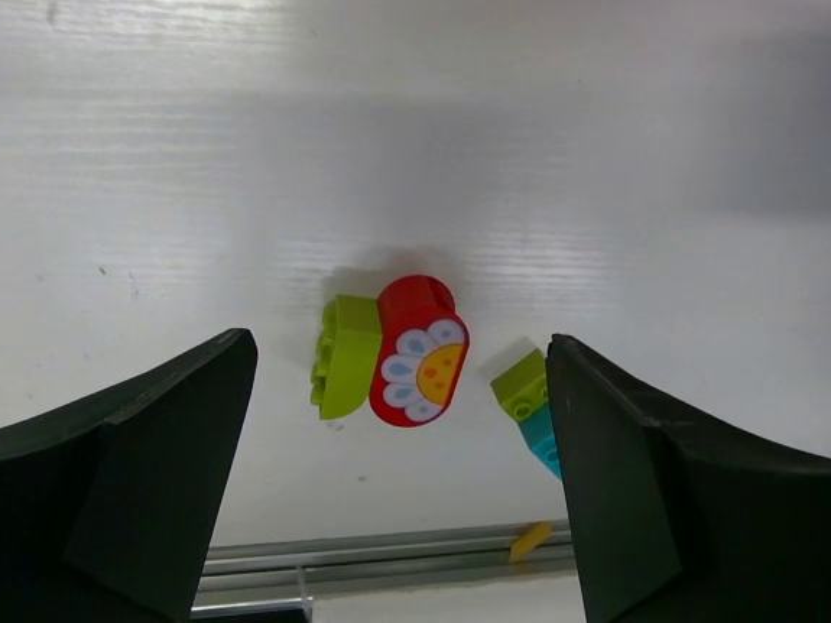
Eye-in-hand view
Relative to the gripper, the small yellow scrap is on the right.
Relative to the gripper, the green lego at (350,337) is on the left.
